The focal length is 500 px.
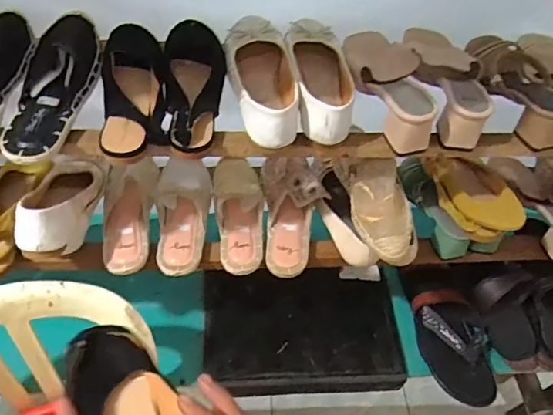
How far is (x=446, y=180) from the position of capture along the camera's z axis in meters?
0.81

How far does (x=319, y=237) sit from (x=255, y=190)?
0.425 feet

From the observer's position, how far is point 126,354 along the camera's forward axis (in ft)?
1.59

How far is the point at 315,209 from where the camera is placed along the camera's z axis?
83.6 centimetres

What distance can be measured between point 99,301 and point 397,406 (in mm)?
1030

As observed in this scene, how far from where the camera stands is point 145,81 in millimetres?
649

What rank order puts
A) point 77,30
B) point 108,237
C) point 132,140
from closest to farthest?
point 132,140 → point 77,30 → point 108,237

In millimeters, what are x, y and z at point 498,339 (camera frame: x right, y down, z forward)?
(411, 245, 926)

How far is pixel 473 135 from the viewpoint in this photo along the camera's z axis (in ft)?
2.06

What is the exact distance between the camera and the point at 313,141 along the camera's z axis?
636 millimetres

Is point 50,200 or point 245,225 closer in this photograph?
point 50,200

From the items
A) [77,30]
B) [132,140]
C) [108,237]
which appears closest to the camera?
[132,140]

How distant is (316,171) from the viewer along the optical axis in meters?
0.85

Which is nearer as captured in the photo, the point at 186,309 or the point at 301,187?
the point at 301,187

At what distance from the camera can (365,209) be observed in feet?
2.35

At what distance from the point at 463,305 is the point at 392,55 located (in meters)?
0.49

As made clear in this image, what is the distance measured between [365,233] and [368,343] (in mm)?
295

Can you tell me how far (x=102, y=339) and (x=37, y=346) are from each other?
0.29 meters

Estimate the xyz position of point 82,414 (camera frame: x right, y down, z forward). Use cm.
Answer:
(-17.2, 18.4, 44.4)

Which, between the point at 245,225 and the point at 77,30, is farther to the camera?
the point at 245,225

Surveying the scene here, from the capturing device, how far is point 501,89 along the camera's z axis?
66.2cm

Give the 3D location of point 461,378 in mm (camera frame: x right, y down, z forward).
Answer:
(323, 298, 873)

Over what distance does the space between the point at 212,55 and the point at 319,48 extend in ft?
0.49
